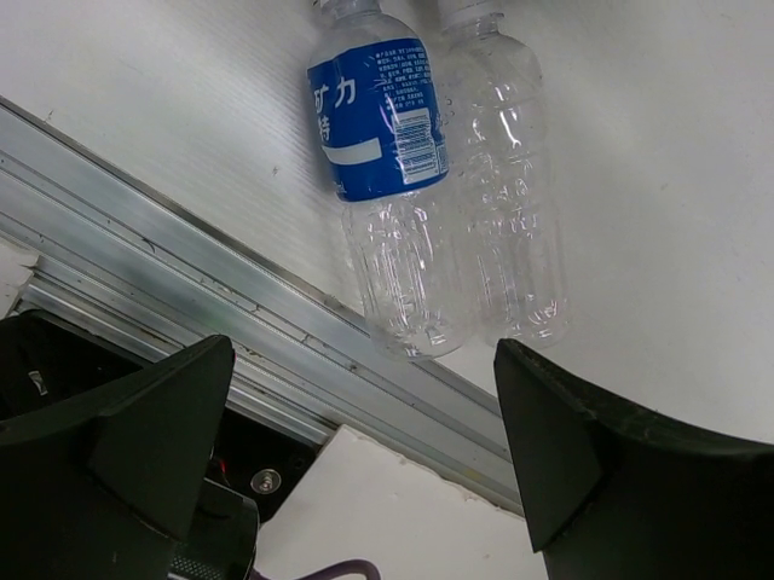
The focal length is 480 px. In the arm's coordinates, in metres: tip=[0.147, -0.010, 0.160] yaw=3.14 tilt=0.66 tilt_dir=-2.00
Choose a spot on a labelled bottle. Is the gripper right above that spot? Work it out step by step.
Labelled bottle: at (380, 120)
Spot straight below the gripper: (294, 253)
Error right in the picture ≈ 0.034 m
Error up in the picture ≈ 0.073 m
Picture right, in the arm's axes = (cos(yaw), sin(yaw)) = (cos(3.14), sin(3.14)) = (-1.000, 0.002)
Picture up, in the arm's axes = (-sin(yaw), cos(yaw)) = (-0.002, -1.000)
Move = error right * picture right + error up * picture up = 0.034 * (-1.000, 0.002) + 0.073 * (-0.002, -1.000) = (-0.034, -0.073) m
Goal = tip + move = (0.147, -0.010) + (-0.034, -0.073) = (0.113, -0.083) m
Distance to move = sqrt((-0.034)^2 + (-0.073)^2) = 0.081 m
Lined up (within 0.02 m)? 0.081 >= 0.02, so no
